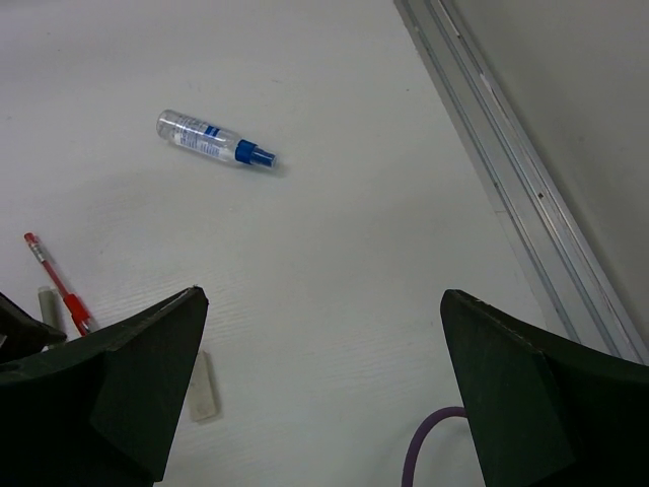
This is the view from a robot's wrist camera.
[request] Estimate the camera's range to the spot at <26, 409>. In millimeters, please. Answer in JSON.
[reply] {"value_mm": 63}
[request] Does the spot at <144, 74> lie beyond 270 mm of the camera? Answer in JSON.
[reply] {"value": true}
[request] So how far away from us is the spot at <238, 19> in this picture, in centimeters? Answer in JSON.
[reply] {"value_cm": 50.1}
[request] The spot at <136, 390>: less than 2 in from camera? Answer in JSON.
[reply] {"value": false}
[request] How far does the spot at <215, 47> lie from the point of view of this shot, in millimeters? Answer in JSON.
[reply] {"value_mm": 483}
